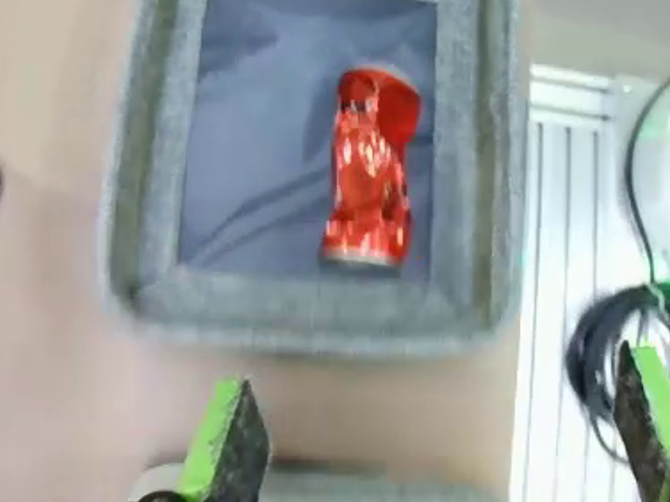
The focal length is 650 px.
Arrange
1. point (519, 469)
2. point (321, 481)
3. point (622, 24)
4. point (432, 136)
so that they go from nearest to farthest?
point (321, 481) < point (432, 136) < point (519, 469) < point (622, 24)

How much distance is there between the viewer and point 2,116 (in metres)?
0.403

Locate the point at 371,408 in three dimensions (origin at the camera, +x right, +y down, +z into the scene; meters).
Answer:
(0.022, 0.100, 0.402)

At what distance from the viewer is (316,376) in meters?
0.402

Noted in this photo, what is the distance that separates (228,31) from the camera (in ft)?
1.367

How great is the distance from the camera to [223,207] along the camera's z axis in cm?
40.4

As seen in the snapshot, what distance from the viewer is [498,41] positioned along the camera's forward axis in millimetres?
371

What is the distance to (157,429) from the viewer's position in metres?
0.390

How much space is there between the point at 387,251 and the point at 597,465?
1.142 ft

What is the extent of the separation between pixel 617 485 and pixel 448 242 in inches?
13.00

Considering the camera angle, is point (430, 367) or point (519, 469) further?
point (519, 469)

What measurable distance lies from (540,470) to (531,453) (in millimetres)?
20

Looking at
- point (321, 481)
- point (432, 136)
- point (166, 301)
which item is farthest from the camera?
point (432, 136)

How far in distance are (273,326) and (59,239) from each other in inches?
6.01

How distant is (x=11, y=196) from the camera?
0.398 m

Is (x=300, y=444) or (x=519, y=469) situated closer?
(x=300, y=444)

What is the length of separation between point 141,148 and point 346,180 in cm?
13.0

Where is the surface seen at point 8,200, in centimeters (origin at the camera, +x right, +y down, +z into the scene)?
(-22.1, -3.1, 39.7)

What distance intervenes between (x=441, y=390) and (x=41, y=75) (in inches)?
13.60

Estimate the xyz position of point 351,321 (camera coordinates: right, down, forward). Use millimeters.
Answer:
(10, 43, 397)

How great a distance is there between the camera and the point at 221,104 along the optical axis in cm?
41.2

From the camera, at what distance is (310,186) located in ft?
1.352
